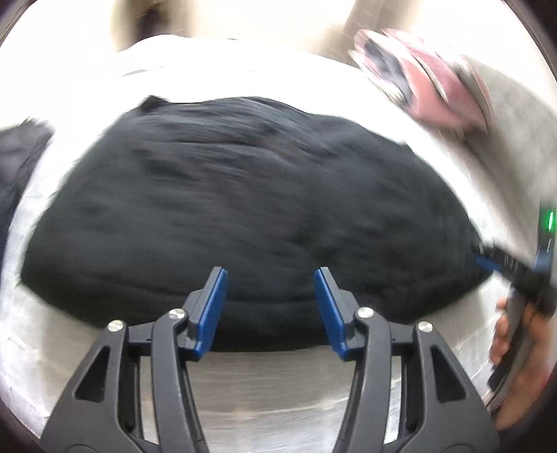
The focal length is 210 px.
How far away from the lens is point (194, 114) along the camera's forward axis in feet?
0.841

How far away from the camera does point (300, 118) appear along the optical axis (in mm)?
306

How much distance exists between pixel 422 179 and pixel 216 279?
1.155 ft

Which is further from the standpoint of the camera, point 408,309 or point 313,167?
point 313,167

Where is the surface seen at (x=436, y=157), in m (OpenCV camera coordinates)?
(0.497, -0.189, 0.486)

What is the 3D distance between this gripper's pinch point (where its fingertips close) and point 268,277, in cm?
2.9

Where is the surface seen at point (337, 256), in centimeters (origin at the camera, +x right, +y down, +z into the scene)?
(5.9, 3.2, 18.3)

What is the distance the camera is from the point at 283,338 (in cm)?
13.8

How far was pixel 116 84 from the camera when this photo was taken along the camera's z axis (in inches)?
15.24

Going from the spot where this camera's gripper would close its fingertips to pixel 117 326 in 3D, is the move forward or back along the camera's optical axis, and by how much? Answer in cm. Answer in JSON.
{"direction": "back", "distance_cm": 6.9}

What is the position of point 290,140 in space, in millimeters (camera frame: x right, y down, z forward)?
(26, -102, 262)

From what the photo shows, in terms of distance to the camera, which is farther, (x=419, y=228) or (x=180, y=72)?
(x=180, y=72)

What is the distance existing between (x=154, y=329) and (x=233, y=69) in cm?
67.6

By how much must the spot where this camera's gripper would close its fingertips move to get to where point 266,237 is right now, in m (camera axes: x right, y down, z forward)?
(-0.003, -0.021, 0.048)

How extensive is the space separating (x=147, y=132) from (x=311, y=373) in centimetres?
31.0

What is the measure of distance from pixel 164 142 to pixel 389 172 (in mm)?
294

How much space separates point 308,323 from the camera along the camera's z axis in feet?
0.474

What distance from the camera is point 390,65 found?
0.718 m

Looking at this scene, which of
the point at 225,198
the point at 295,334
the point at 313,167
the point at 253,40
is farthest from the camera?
the point at 253,40

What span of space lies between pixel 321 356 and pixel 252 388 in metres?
0.066

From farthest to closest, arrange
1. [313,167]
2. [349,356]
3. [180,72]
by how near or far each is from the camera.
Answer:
[180,72], [313,167], [349,356]

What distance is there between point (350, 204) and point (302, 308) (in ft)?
0.426

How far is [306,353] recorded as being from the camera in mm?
160

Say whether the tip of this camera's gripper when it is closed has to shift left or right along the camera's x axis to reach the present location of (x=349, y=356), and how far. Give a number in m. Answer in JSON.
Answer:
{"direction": "right", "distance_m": 0.029}

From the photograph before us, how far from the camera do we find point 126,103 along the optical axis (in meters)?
0.330

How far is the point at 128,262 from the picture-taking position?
0.453ft

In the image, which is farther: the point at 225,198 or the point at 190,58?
the point at 190,58
